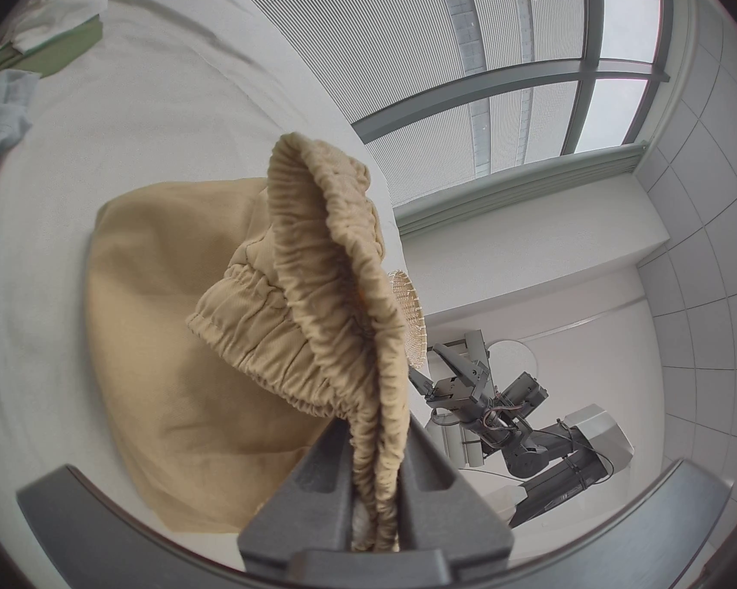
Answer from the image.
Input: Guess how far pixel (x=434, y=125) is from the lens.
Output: The distance from the camera to pixel (x=434, y=125) is 108.2 centimetres.
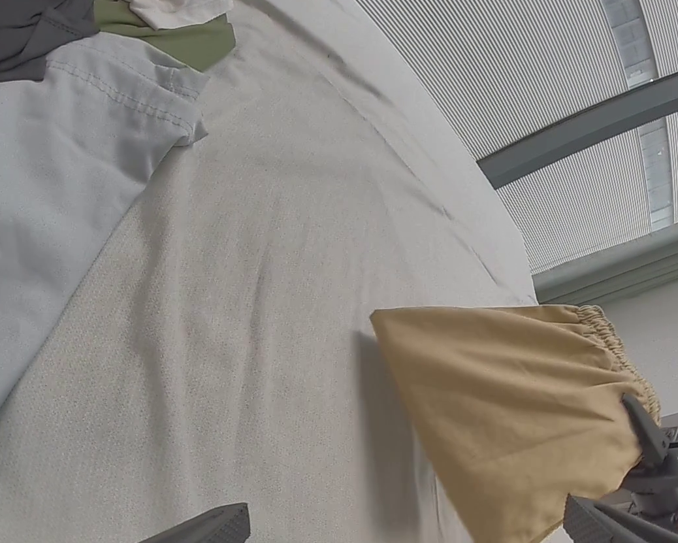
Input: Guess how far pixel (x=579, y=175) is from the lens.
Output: The distance from the camera to pixel (x=579, y=175) is 125.1 centimetres.
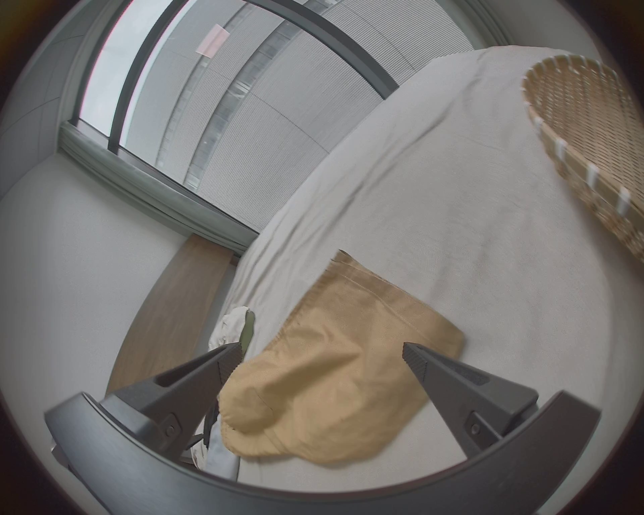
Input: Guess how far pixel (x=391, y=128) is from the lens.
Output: The distance from the camera to pixel (x=391, y=128) is 42.7 centimetres.
